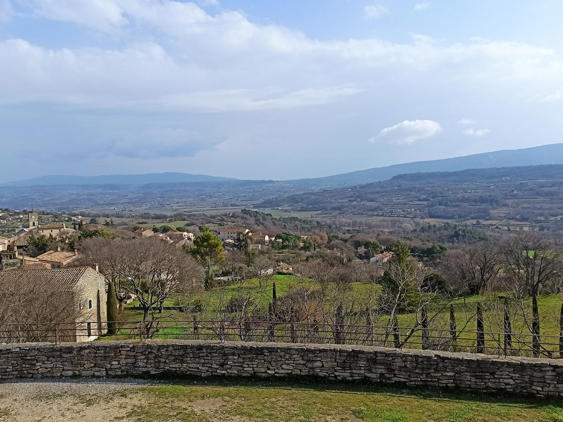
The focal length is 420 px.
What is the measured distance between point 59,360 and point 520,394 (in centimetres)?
1254

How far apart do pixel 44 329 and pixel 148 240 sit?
73.9 feet

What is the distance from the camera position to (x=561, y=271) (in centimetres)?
3132

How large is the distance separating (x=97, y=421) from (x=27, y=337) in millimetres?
8412

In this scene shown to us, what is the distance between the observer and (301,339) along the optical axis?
18668 mm

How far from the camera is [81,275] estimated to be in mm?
23362

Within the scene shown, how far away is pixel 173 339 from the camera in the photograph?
13.0 metres

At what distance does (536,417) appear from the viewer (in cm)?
944

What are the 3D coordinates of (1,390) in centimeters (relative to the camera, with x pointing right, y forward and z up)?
(-737, 1136, -475)

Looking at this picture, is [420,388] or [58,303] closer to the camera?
[420,388]

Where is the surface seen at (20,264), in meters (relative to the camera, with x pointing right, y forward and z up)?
(-21.82, 36.16, -4.51)

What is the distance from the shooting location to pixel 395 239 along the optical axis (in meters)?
77.6

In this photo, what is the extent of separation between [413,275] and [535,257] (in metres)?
14.8

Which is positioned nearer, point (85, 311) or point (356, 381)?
point (356, 381)

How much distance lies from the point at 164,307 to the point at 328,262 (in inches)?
656

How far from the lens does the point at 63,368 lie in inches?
482

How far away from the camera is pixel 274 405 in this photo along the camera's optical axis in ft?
33.3

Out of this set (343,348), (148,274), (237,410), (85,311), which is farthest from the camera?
(148,274)

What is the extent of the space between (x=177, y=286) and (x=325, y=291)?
11426 mm

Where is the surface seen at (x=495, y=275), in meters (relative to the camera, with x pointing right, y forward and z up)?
(18.88, 36.97, -5.76)

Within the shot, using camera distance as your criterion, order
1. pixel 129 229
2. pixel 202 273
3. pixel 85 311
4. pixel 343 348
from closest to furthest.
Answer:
pixel 343 348 → pixel 85 311 → pixel 202 273 → pixel 129 229

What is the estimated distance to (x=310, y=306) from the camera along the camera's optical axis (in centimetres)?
2225

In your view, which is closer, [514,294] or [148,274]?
[514,294]
